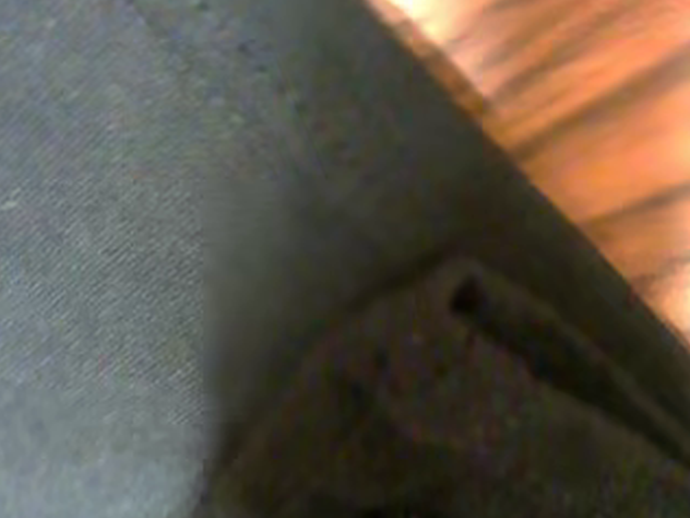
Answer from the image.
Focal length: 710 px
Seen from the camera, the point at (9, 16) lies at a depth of 0.082 m.
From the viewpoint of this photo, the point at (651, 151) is 0.071 m away.
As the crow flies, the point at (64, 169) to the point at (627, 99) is 0.064 m.
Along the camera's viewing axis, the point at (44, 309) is 0.094 m out.
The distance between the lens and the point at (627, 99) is 0.070 m.
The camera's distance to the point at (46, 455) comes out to 0.102 m.
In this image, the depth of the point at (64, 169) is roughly 0.087 m.
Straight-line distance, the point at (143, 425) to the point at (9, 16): 0.052 m.
